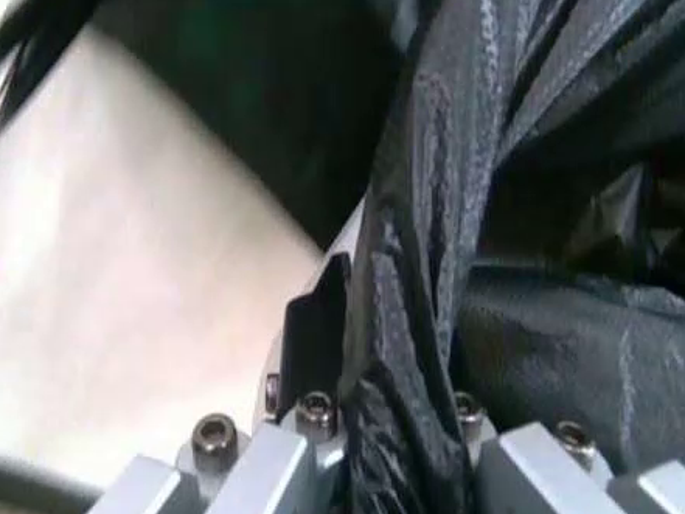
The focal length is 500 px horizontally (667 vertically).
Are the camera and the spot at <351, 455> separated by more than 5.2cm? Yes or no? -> yes
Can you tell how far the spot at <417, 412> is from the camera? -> Looks like 9cm.
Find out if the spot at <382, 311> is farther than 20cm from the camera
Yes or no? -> no
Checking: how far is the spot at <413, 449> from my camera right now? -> It's about 9cm away.
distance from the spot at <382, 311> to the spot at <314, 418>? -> Straight line: 2cm.
